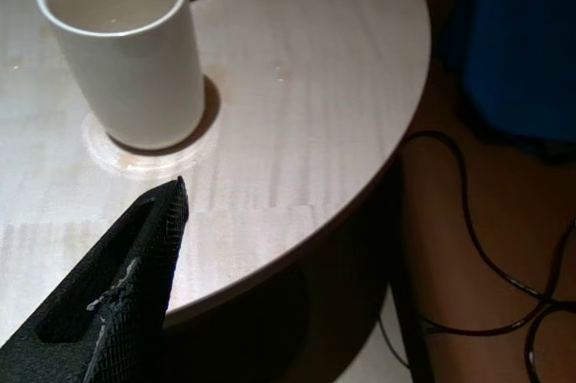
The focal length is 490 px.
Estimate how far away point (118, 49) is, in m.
0.24
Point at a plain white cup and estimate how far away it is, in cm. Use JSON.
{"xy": [114, 4], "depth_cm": 28.6}
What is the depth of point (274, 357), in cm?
89.0
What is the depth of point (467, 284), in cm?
65.0
